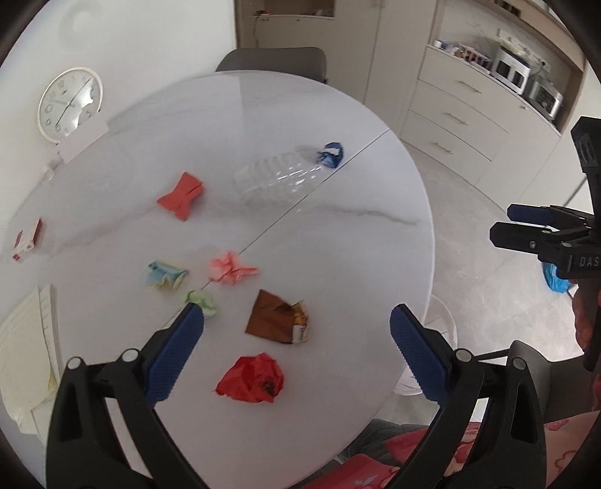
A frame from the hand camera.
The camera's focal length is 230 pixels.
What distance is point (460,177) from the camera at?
154.7 centimetres.

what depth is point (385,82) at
140.6 centimetres.

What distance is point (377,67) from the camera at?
134.6 centimetres.

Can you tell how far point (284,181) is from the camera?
35.0 centimetres.

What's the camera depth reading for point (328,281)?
26.6 centimetres.

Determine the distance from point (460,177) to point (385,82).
101.1 centimetres.

